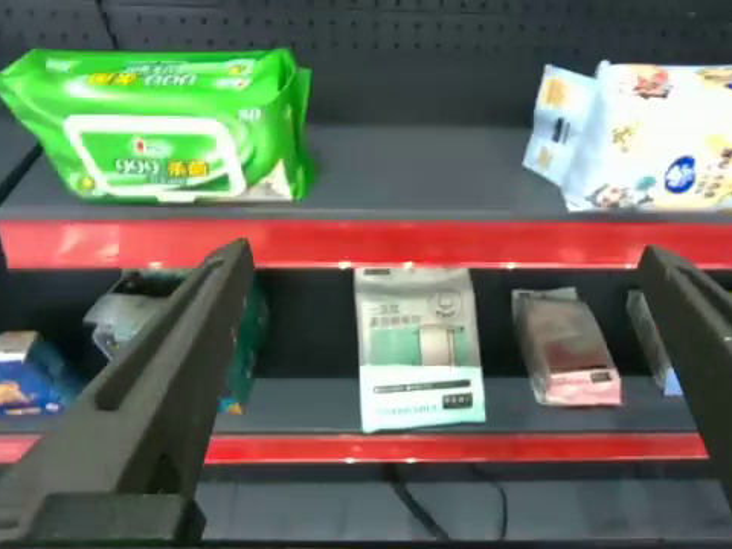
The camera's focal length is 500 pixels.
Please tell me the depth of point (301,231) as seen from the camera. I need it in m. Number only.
0.414
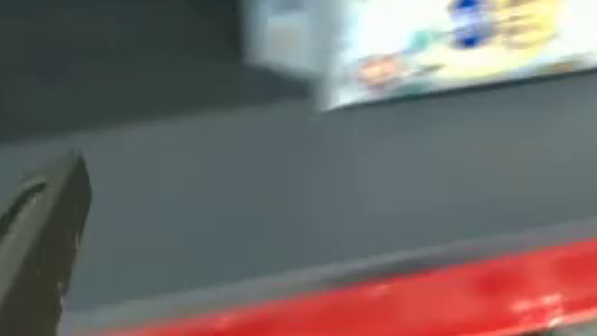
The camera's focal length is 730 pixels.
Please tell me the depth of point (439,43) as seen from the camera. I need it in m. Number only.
0.392
